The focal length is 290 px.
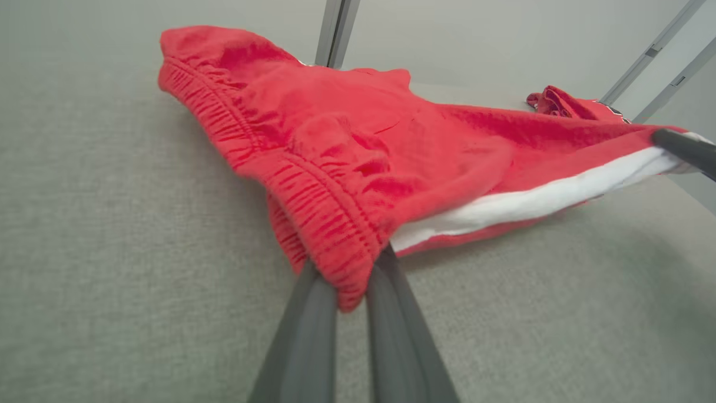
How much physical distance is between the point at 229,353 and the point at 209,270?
0.124 ft

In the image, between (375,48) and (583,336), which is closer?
(583,336)

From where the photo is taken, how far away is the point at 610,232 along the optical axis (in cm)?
25.2

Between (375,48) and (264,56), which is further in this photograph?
(375,48)

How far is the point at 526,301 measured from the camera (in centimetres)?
17.6

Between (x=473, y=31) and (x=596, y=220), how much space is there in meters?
0.59

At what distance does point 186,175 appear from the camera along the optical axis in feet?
0.54

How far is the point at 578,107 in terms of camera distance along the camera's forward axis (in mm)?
395

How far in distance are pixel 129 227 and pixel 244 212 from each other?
5.3 cm

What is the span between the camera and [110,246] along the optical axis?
129mm

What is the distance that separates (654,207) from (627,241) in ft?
0.40

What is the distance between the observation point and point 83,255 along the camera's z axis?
12.4 centimetres

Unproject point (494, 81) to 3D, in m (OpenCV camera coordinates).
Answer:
(0.388, -0.341, 0.806)

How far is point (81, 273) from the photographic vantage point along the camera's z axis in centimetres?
11.9

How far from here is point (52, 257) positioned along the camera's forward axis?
120 millimetres

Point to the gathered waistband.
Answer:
(335, 245)

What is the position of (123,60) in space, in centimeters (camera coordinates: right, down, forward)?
(-19.4, -11.6, 22.9)

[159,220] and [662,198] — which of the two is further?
[662,198]
